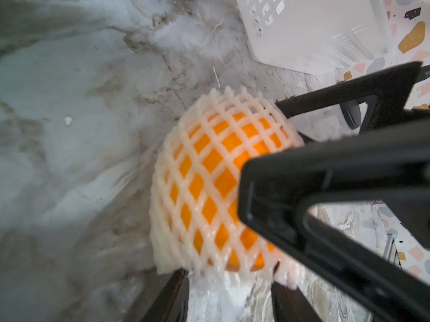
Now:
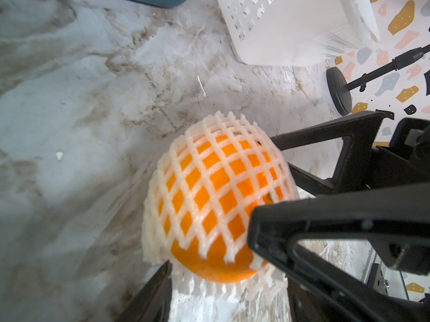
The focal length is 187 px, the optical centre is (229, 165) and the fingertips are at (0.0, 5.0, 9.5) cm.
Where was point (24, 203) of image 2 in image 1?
[26, 164]
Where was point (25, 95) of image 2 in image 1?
[40, 55]
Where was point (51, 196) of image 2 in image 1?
[54, 161]
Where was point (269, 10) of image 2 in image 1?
[289, 4]
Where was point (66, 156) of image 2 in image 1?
[75, 122]
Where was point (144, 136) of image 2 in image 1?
[157, 116]
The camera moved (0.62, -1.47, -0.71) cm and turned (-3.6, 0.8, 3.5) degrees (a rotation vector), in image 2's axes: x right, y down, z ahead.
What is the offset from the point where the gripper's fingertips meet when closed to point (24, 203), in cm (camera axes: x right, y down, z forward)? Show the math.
Match in image 1: (26, 164)
Lens distortion: small
Corrected for the turn = (26, 164) rotated by (3.6, -0.8, -3.5) degrees = (20, 165)
Parallax in y = 165 - 203 = -38 px
Pixels from centre = 165 - 165 = 0 px
Depth = (focal length * move down - pixels from centre * move ahead) / parallax = (187 * (-1.47) - 0 * (-0.71)) / (-38) = (-274.89 - 0) / (-38) = -274.89 / (-38) = 7.2 cm
Right of the camera = (x - centre x) * depth / focal length = (24 - 229) * 7.2 / 187 = -7.9 cm
Down from the camera = (y - centre y) * depth / focal length = (203 - 165) * 7.2 / 187 = 1.5 cm
From the fingertips = (right, down, depth) - fingertips = (-7.9, 1.5, 7.2) - (0.0, 5.0, 9.5) = (-7.9, -3.5, -2.3) cm
Between the fingers? no
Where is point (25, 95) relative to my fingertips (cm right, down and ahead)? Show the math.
Match in image 1: (40, 55)
Lens distortion: small
Corrected for the turn = (40, 55) rotated by (3.6, -0.8, -3.5) degrees = (20, 49)
Parallax in y = 49 - 95 = -46 px
Pixels from centre = 49 - 165 = -116 px
Depth = (focal length * move down - pixels from centre * move ahead) / parallax = (187 * (-1.47) - (-116) * (-0.71)) / (-46) = (-274.89 - 82.36) / (-46) = -357.25 / (-46) = 7.8 cm
Right of the camera = (x - centre x) * depth / focal length = (25 - 229) * 7.8 / 187 = -8.5 cm
Down from the camera = (y - centre y) * depth / focal length = (95 - 165) * 7.8 / 187 = -2.9 cm
From the fingertips = (right, down, depth) - fingertips = (-8.5, -2.9, 7.8) - (0.0, 5.0, 9.5) = (-8.5, -7.9, -1.7) cm
Between the fingers? no
